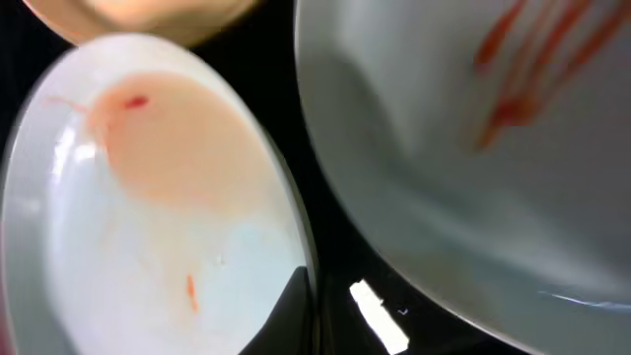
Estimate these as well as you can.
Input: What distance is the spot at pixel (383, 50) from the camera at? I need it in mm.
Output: 115 millimeters
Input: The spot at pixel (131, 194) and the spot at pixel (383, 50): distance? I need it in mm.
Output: 116 millimeters
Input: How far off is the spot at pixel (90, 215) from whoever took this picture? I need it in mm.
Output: 144 millimeters
